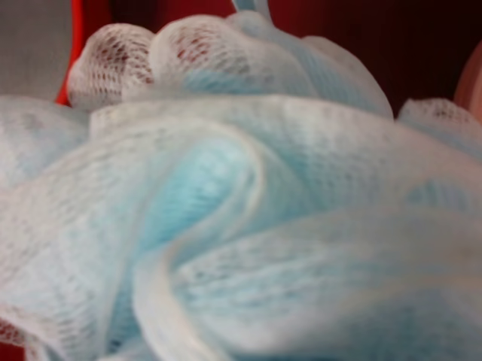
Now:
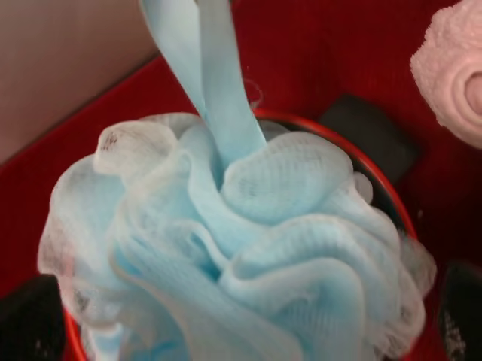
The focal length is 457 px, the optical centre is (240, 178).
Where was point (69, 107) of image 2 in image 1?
out of view
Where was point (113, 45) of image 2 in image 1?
out of view
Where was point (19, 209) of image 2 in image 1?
out of view
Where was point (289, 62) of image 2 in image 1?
out of view
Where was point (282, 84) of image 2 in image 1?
out of view
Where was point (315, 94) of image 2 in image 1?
out of view
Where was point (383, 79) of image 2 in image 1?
out of view
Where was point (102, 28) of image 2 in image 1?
out of view
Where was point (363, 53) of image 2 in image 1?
out of view
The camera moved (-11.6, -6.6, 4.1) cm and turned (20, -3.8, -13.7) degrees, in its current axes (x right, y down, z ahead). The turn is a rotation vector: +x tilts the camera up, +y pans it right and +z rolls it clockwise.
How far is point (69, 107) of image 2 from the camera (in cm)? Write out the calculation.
In image 1: out of view, so can't triangulate
Depth by eye ~ 28.1 cm
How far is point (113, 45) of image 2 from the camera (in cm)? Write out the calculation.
In image 1: out of view, so can't triangulate
Depth by eye ~ 27.9 cm
